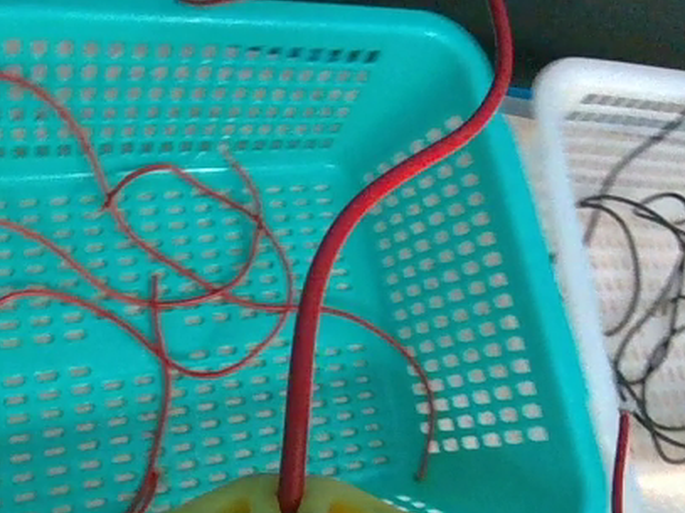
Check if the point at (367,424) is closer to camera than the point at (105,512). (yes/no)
No.
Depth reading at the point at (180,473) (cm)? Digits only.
31.4
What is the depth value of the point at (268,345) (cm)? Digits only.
35.2
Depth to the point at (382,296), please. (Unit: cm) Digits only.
38.1
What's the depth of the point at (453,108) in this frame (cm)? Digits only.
34.1
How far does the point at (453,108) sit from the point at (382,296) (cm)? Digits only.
11.1
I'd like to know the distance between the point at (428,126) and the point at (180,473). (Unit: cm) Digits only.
21.8
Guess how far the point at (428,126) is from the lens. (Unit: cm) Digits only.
35.3
